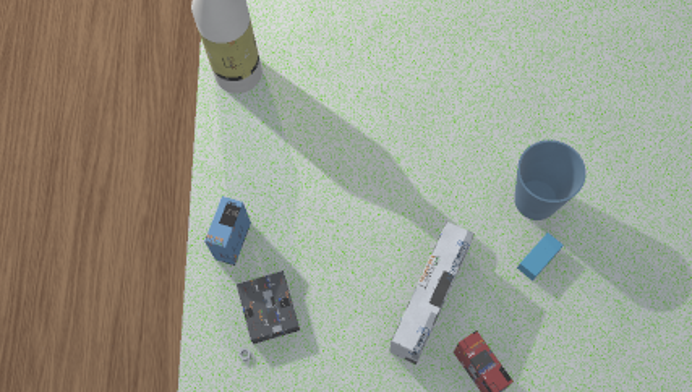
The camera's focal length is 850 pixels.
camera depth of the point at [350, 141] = 1.30 m
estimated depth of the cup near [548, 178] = 1.25 m
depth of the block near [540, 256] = 1.20 m
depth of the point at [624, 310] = 1.19 m
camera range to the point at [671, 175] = 1.26 m
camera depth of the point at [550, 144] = 1.17 m
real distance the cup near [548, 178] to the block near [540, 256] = 0.12 m
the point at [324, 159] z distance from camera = 1.29 m
